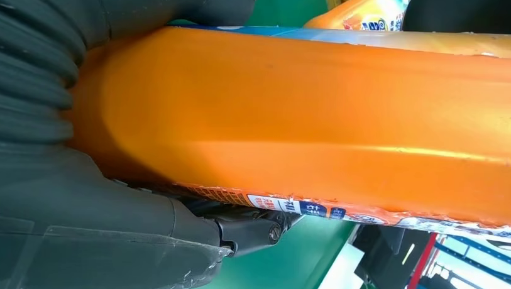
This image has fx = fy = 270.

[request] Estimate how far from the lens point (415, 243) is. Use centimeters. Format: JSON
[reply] {"result_cm": 79.4}
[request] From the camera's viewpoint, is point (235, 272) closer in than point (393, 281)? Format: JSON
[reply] {"result": true}
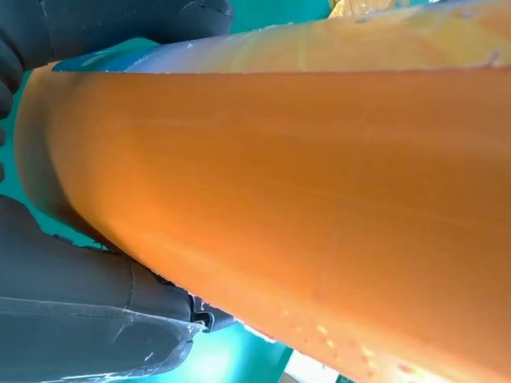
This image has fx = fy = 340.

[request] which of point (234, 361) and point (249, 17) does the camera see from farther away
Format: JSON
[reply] {"result": "point (234, 361)"}
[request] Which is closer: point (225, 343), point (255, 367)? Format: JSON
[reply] {"result": "point (225, 343)"}
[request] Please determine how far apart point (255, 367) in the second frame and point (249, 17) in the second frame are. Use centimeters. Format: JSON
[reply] {"result_cm": 50.3}
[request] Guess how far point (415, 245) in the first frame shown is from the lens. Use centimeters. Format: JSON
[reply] {"result_cm": 79.4}
